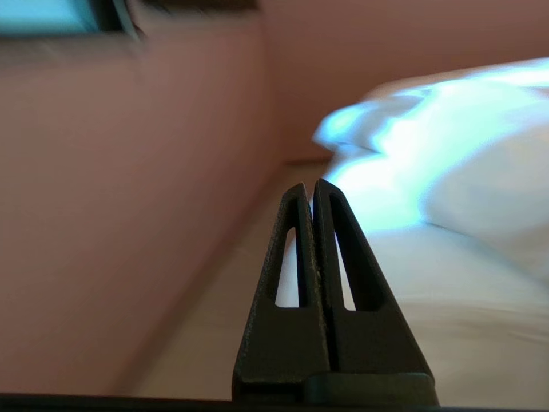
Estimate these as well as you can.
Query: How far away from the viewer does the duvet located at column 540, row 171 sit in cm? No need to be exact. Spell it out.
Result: Fifty centimetres.
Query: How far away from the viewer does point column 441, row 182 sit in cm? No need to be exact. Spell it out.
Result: Sixty-two centimetres.
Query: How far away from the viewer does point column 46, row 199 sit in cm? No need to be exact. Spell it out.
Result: Ninety-seven centimetres.
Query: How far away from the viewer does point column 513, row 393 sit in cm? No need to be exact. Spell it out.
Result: Fifty-three centimetres.
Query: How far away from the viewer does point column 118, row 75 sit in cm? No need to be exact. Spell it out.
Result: One hundred twenty-three centimetres.
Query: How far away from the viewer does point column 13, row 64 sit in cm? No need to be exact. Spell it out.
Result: Ninety-one centimetres.
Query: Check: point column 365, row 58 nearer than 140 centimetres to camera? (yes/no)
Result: No.
